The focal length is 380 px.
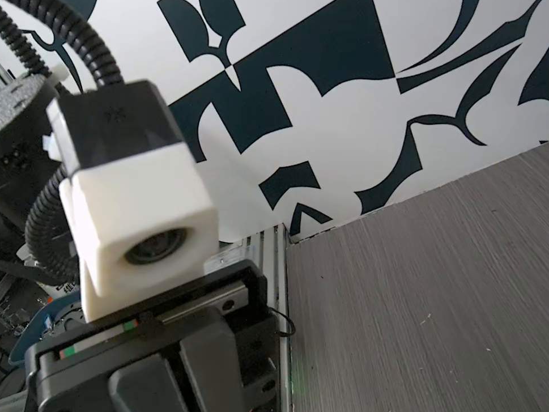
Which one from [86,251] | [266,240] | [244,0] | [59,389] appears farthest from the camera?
[266,240]

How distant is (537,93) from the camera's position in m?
0.638

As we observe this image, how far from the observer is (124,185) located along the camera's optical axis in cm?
8.7

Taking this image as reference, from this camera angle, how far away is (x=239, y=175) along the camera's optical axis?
696mm

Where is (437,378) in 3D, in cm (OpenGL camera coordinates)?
(16.5, -16.8, -41.1)

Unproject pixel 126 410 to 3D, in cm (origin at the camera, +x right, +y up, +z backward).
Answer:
(-5.0, -6.5, -11.9)

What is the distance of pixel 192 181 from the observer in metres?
0.093

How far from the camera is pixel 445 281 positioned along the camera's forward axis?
0.496 metres

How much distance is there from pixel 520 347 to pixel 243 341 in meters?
0.348

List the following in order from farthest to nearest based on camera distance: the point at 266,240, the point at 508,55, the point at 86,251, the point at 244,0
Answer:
the point at 266,240 > the point at 508,55 > the point at 244,0 > the point at 86,251

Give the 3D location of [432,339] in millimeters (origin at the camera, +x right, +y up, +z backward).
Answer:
(172, -142, -446)

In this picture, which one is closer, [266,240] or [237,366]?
[237,366]

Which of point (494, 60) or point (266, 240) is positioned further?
point (266, 240)

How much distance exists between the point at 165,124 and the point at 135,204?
24mm

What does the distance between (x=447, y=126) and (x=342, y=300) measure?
323 mm

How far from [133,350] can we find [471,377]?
14.90 inches

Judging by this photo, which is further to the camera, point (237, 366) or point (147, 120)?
point (237, 366)

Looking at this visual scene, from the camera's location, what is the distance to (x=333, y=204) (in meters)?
0.731

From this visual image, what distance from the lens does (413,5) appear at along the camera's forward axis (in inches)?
22.46

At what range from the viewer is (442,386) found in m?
0.404

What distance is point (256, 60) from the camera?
1.952ft

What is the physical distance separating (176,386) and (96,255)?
66mm

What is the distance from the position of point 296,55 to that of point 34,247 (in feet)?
1.659
